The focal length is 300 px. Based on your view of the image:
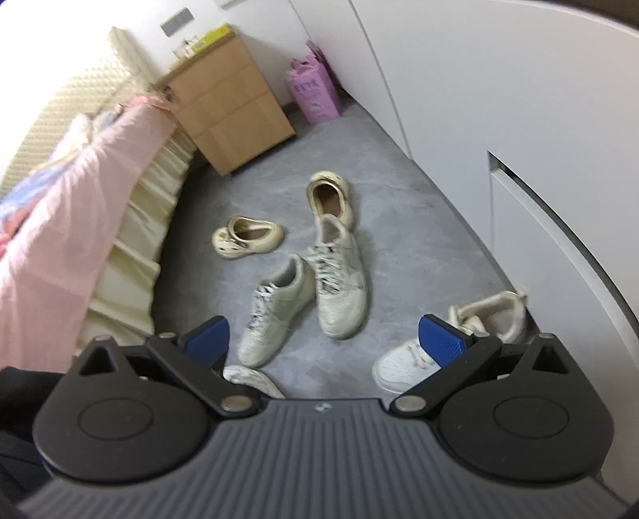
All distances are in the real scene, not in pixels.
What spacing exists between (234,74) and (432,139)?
35.54 inches

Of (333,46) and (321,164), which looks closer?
(333,46)

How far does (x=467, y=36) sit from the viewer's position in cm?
20.6

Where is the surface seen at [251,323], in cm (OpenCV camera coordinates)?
(-16.5, 16.8, 63.9)

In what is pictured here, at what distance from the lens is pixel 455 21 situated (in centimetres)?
20.6

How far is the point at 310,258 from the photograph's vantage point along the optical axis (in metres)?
0.637

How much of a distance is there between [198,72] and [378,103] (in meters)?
0.741

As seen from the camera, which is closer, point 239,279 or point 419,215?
point 419,215

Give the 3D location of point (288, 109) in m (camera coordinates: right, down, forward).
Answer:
(-0.203, -0.765, 1.492)

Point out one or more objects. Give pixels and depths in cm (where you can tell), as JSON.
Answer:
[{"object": "cardboard box", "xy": [231, 107], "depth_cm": 109.1}, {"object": "pink bag", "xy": [314, 92], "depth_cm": 119.8}, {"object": "pink cover", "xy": [67, 223]}]

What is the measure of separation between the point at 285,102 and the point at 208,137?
0.529m

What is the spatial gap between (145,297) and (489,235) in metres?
0.853

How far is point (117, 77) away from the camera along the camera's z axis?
1.087 metres

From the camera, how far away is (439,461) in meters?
0.039

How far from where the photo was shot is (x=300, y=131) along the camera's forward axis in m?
1.322

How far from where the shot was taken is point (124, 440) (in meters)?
0.037

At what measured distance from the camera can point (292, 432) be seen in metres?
0.049

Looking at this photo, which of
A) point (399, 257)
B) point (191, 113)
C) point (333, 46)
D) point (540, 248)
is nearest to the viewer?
point (540, 248)
